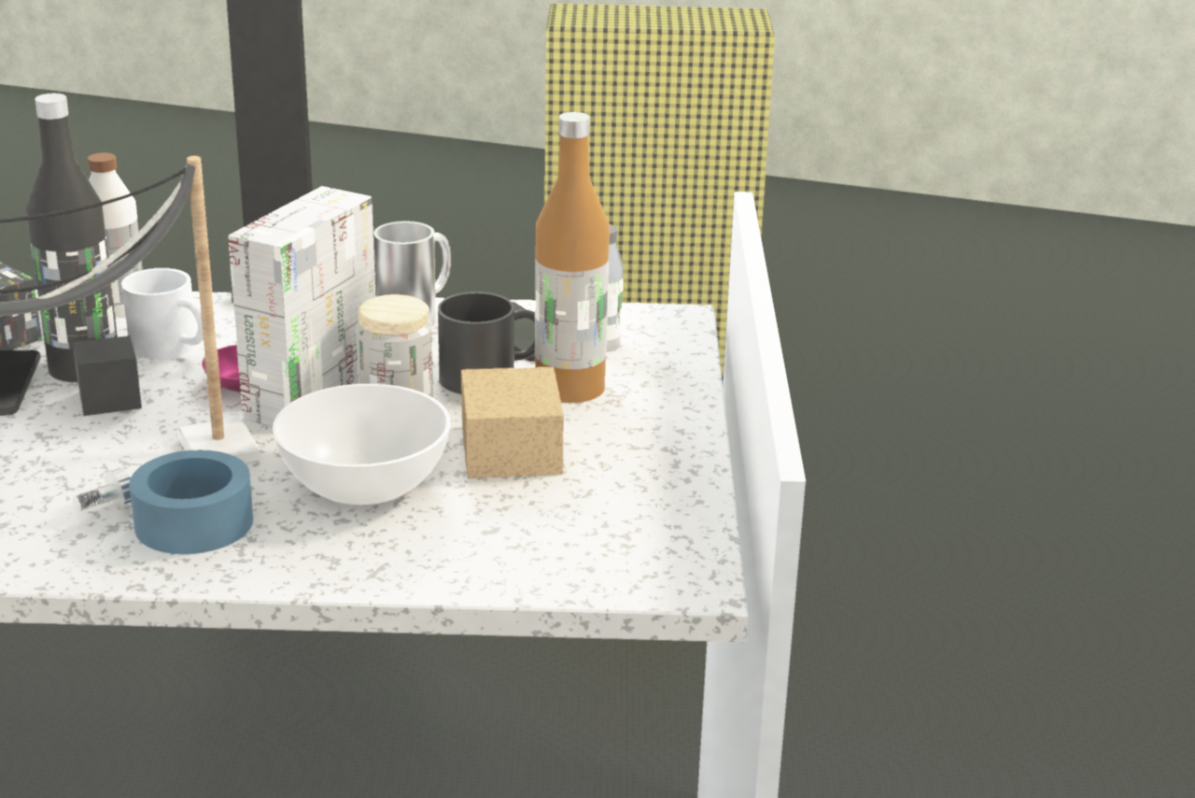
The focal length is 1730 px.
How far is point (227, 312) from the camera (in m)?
2.01
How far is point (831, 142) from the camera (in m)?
4.63
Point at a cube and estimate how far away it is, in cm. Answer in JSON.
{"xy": [107, 375], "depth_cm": 176.4}
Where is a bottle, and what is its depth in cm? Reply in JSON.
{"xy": [66, 242], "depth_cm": 177.1}
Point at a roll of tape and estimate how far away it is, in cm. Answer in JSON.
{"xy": [194, 516], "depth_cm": 153.1}
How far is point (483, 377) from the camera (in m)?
1.73
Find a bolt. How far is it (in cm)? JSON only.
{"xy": [107, 492], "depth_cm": 159.4}
